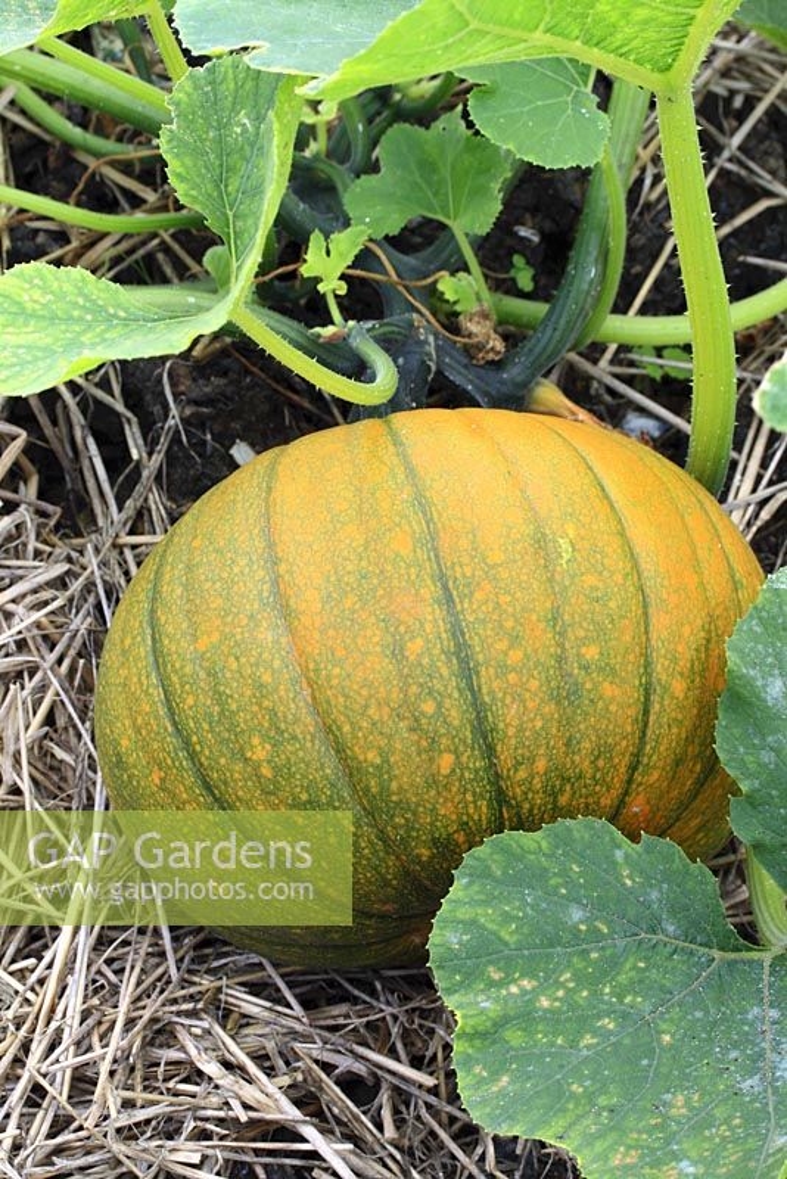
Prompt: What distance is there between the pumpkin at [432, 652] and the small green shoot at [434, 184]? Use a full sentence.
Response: The direct distance between the pumpkin at [432, 652] and the small green shoot at [434, 184] works out to 36 cm.

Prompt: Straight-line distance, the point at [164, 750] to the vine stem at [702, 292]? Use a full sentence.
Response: Taking depth into account, the point at [164, 750] and the vine stem at [702, 292] are 40 cm apart.

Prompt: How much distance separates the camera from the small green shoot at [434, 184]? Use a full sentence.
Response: Measured from the camera, the small green shoot at [434, 184] is 140 cm away.

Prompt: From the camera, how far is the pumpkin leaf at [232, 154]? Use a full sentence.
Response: From where the picture was taken, the pumpkin leaf at [232, 154] is about 117 cm away.

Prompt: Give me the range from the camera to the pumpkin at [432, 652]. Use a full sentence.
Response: The photo places the pumpkin at [432, 652] at a depth of 119 cm.

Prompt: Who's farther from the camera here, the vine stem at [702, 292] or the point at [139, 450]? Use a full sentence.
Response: Of the vine stem at [702, 292] and the point at [139, 450], the camera is farther from the point at [139, 450].

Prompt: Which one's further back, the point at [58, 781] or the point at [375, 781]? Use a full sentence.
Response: Of the point at [58, 781] and the point at [375, 781], the camera is farther from the point at [58, 781].

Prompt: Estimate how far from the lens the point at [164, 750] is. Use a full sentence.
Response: The point at [164, 750] lies at roughly 125 cm from the camera.

